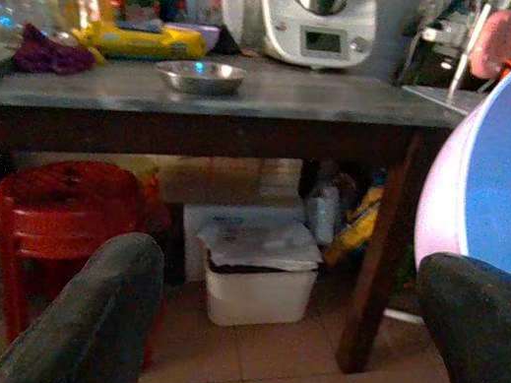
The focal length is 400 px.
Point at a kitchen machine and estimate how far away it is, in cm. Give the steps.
Pixel: (317, 29)
Edge pixels: (264, 34), (375, 34)
Span in pixels = 375 - 264 = 111 px
Actual span: about 27.9 cm
Depth = focal length * actual span / span in pixels = 400 * 27.9 / 111 = 100.5 cm
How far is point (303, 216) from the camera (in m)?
1.243
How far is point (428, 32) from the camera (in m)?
1.057
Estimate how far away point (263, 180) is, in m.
1.230
